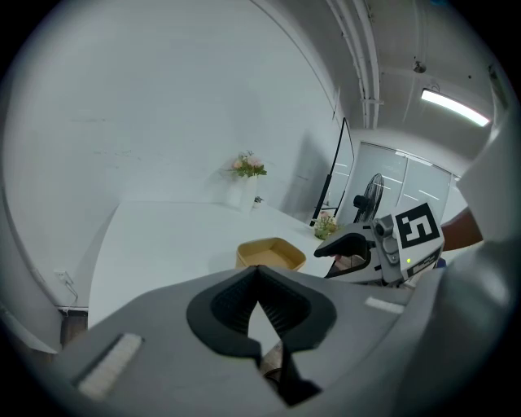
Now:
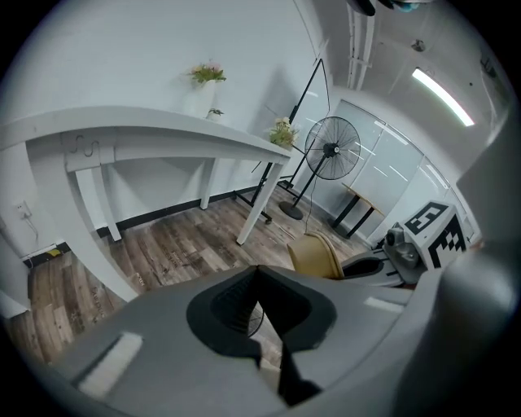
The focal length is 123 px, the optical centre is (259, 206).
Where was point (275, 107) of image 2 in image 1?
[306, 172]
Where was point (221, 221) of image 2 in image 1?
hidden
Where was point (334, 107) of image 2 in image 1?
[357, 152]
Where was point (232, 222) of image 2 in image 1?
hidden
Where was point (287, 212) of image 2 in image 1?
hidden
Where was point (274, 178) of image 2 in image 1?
hidden
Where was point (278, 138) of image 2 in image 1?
[324, 233]
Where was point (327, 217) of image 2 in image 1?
hidden
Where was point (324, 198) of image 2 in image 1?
hidden
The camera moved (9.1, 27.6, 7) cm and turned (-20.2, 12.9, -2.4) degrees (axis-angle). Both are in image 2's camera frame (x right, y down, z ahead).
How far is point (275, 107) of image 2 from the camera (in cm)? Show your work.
Match in image 1: (306, 172)
Lens distortion: too large to triangulate
Depth: about 110.7 cm
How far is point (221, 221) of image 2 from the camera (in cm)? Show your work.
Match in image 1: hidden, so can't triangulate
Depth: about 109.6 cm
